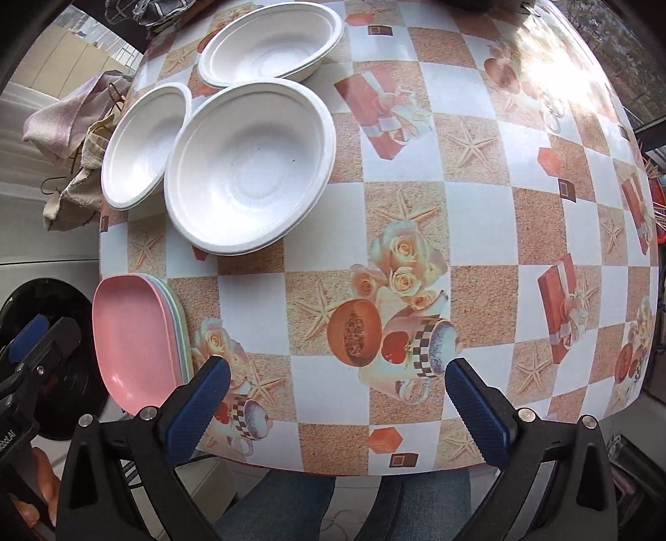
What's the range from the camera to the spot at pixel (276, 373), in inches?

7.9

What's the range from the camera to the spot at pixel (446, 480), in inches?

9.2

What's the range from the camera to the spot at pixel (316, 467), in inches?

7.8

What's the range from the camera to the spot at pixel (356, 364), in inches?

7.6

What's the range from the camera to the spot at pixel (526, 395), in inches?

6.9

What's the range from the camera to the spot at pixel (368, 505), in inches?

29.8

